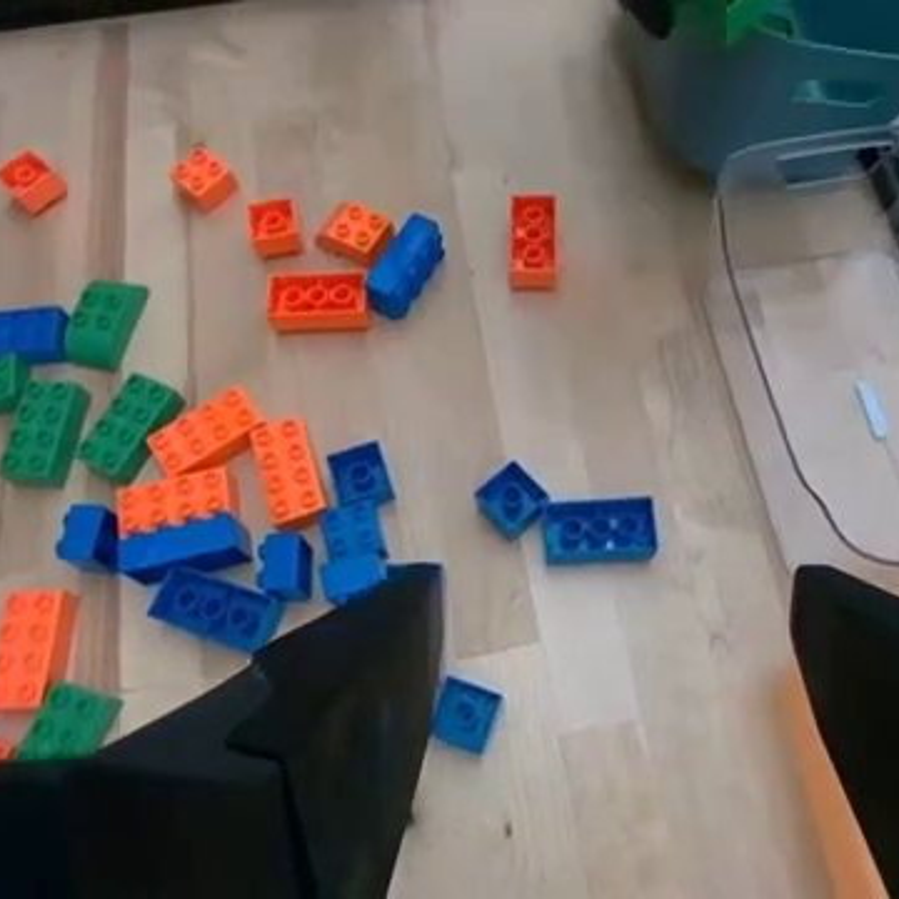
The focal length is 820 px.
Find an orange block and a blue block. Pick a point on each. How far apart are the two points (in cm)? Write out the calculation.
Orange block: pixel (38, 610), depth ≈ 44.3 cm
Blue block: pixel (593, 528), depth ≈ 47.4 cm
Gap in the image plane ≈ 30.9 cm
Depth gap = 47.4 - 44.3 = 3.1 cm
Straight-line distance = √(gap in the image plane² + depth gap²) = √(30.9² + 3.1²) = 31.1 cm
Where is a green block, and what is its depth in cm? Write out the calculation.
Location: (111, 303)
Opposite edges: (85, 364), (118, 283)
Apparent size = √((118 - 85)² + (364 - 283)²) = 87 px
Real size ≈ 5.8 cm
Depth = focal length × real size / apparent size = 820 × 5.8 / 87 = 54.7 cm
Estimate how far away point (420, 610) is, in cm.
9.0
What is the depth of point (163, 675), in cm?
44.9
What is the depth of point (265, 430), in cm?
48.6
